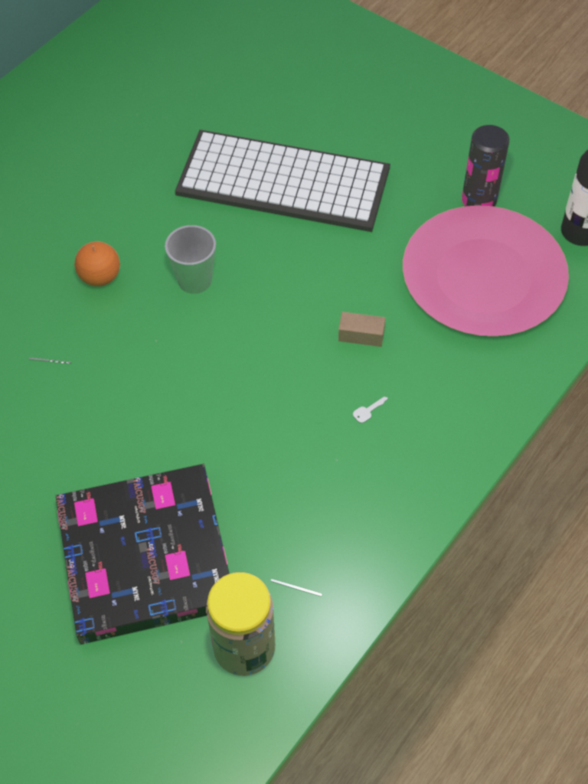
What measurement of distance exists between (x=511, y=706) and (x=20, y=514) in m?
1.169

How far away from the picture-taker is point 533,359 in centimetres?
161.0

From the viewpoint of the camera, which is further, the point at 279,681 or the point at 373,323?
the point at 373,323

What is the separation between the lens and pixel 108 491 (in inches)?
57.94

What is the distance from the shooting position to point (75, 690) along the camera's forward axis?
4.488 feet

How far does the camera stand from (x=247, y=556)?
4.778 feet

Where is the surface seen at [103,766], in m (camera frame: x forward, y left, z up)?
(1.322, 0.213, -0.418)

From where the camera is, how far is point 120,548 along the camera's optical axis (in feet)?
4.693

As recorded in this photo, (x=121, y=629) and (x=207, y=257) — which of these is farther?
(x=207, y=257)

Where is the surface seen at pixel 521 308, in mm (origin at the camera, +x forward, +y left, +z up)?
(1646, -316, 116)

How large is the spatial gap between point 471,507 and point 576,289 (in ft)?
1.262

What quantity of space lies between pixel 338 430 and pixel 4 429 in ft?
1.438

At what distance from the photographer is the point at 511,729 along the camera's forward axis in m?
2.234

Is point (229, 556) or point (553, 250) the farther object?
point (553, 250)

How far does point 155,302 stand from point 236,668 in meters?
0.558

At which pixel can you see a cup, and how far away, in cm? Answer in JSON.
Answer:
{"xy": [190, 251], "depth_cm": 167.1}

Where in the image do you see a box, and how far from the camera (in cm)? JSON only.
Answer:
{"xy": [141, 552], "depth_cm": 142.8}

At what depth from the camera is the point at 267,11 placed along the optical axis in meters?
1.990

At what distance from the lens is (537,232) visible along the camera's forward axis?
1.706 m
